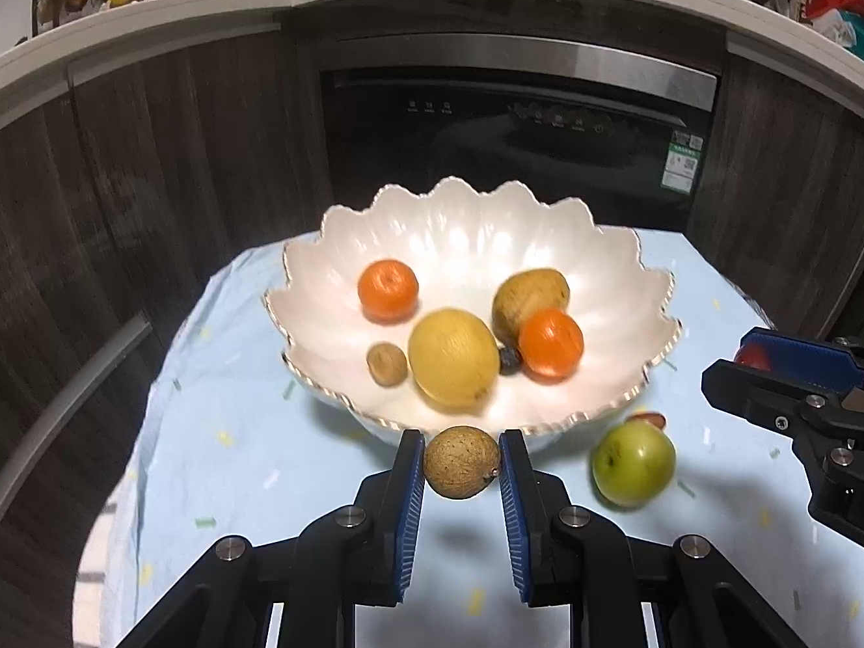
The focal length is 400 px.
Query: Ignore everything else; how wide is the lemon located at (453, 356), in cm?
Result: roughly 5.3 cm
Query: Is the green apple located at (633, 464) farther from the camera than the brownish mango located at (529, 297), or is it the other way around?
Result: the brownish mango
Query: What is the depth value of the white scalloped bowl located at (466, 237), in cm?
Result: roughly 36.9 cm
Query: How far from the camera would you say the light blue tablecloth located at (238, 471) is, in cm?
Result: roughly 21.3 cm
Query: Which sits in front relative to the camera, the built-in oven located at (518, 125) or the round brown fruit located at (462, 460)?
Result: the round brown fruit
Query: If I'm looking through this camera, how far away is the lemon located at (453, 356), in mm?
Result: roughly 223 mm
